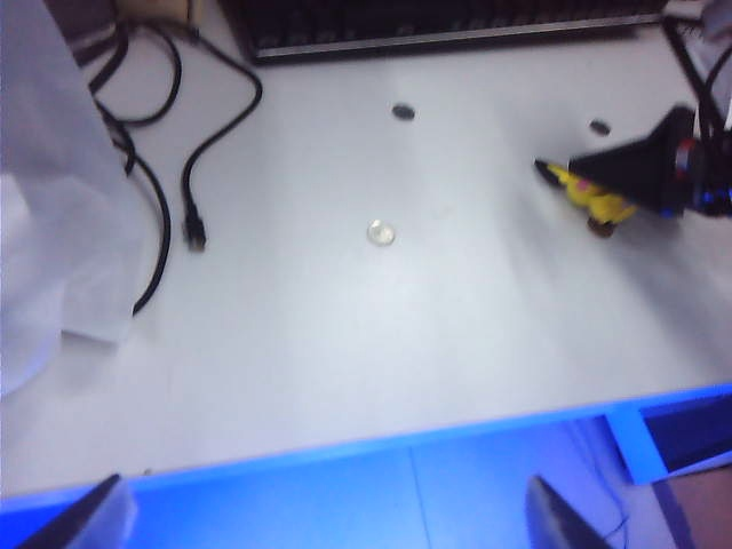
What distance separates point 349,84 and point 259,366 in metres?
0.25

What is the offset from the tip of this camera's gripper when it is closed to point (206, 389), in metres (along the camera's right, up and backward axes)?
(-0.079, -0.022, -0.177)

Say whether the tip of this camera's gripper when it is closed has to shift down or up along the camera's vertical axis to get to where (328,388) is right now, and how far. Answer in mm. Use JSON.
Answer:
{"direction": "down", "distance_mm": 24}

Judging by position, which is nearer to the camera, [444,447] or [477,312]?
[477,312]

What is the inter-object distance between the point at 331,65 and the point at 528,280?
241 mm

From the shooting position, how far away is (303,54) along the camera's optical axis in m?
0.41

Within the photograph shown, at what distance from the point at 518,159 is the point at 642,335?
16.3 centimetres

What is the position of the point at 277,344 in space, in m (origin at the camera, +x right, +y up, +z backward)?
(-0.056, -0.039, -0.293)

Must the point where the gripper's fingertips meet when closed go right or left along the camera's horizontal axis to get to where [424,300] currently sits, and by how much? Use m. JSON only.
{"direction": "right", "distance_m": 0.040}

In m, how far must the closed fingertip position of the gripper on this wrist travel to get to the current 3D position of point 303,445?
0.18

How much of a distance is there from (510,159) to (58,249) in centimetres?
31.9

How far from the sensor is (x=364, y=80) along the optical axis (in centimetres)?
43.2

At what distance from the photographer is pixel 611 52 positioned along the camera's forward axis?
535 mm

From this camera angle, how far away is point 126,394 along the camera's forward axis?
263mm

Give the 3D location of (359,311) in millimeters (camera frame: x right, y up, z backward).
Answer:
(-10, -22, -315)

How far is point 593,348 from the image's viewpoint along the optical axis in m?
0.34

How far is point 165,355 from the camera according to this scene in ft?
0.91

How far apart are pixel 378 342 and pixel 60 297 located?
0.16 metres

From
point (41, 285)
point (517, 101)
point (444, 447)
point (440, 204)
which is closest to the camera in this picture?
point (41, 285)

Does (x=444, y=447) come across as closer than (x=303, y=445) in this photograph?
No

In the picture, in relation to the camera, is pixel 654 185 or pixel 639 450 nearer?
pixel 654 185

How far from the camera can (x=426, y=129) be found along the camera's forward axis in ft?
1.36

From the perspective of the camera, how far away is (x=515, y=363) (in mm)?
318

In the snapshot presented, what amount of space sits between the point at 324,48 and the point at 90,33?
169 mm

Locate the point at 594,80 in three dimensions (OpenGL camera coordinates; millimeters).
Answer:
(210, 187, -501)

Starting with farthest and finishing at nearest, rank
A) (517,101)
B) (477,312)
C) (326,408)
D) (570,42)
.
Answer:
(570,42), (517,101), (477,312), (326,408)

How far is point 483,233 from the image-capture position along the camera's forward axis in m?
0.37
